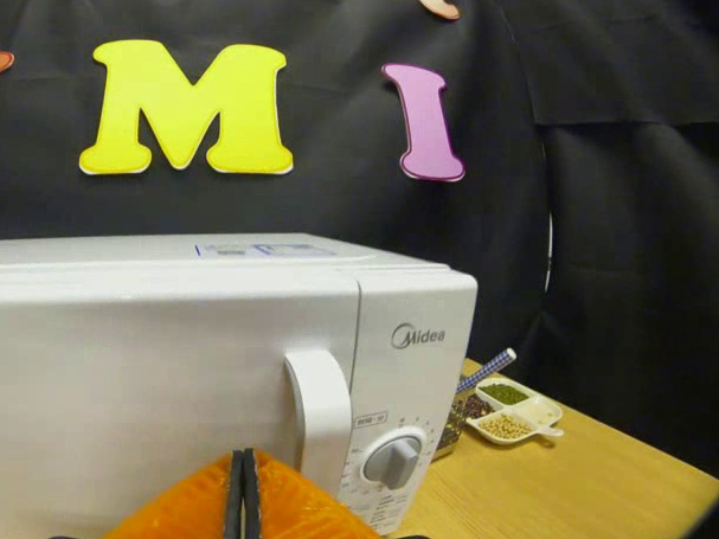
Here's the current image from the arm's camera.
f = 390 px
Give me the range from the camera to the microwave oven near (89, 387). [cm]
10.6 cm

Give me the range from the camera to the point at (18, 372). [cm]
9.1 cm

Give me the range from the camera to the point at (501, 474). [cm]
32.4 cm

Give me the range from the camera to the door handle near (320, 421). [cm]
12.4 cm

Give me the range from the camera to the point at (409, 387). [cm]
17.4 cm

Give me the range from the camera to the point at (461, 109). [cm]
74.3 cm

How far from the camera would you say the point at (562, 391) is? [cm]
82.4 cm

